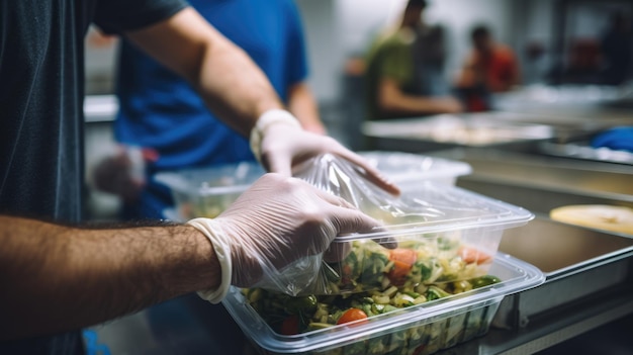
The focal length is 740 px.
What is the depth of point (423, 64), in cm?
197.5
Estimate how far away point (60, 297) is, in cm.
52.6
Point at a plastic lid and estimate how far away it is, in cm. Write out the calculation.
Position in the image: (411, 201)
Edge pixels: (295, 175), (530, 219)
Size in the image = sqrt((530 - 295)^2 + (219 - 175)^2) = 239 px
True size: about 22.6 cm
Depth = focal length * true size / size in the image = 740 * 22.6 / 239 = 70.0 cm
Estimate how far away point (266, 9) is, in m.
1.167
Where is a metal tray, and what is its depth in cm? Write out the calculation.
Position in the image: (453, 132)
Edge pixels: (364, 132), (554, 130)
Size in the image = sqrt((554 - 364)^2 + (132 - 130)^2) = 190 px
True size: about 37.1 cm
Depth = focal length * true size / size in the image = 740 * 37.1 / 190 = 144.5 cm
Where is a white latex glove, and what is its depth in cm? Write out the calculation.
Position in the image: (277, 232)
Edge pixels: (216, 254), (354, 207)
Size in the image = sqrt((354 - 216)^2 + (254 - 207)^2) = 146 px
True size: about 11.5 cm
Depth = focal length * true size / size in the image = 740 * 11.5 / 146 = 58.3 cm
